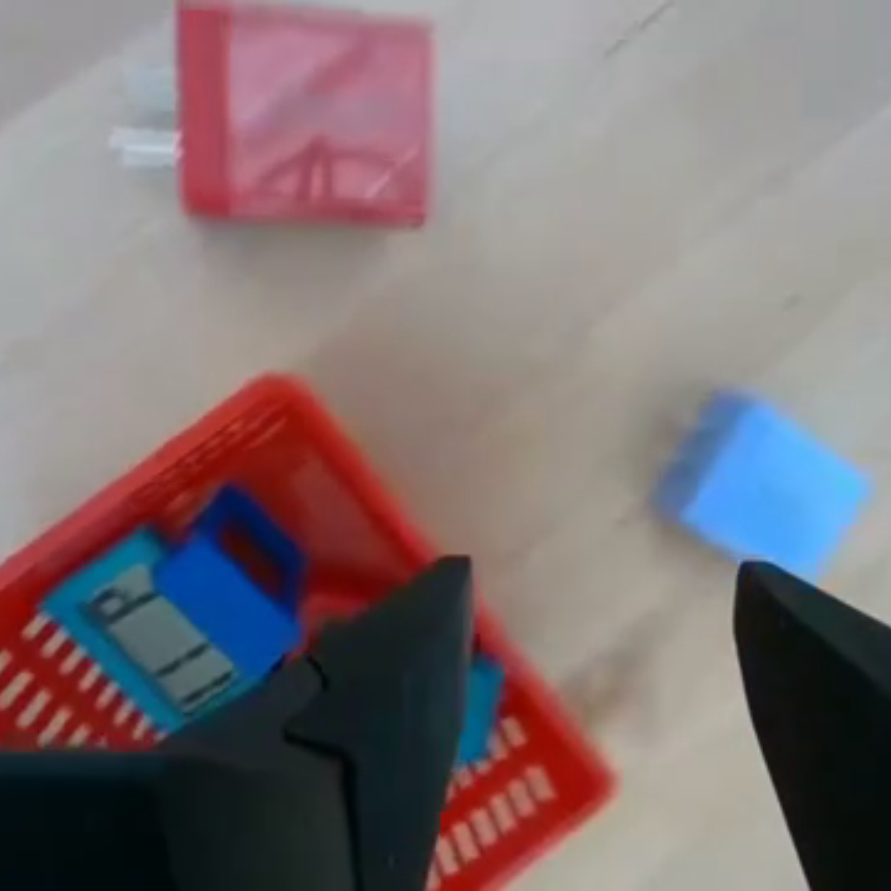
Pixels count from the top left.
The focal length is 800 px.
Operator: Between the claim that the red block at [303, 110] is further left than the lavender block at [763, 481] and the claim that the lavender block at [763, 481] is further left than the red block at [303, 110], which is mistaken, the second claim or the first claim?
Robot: the second claim
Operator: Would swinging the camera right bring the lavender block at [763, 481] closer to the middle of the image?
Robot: yes
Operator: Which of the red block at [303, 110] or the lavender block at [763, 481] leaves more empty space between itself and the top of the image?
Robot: the lavender block
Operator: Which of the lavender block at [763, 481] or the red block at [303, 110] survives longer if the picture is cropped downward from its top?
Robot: the lavender block
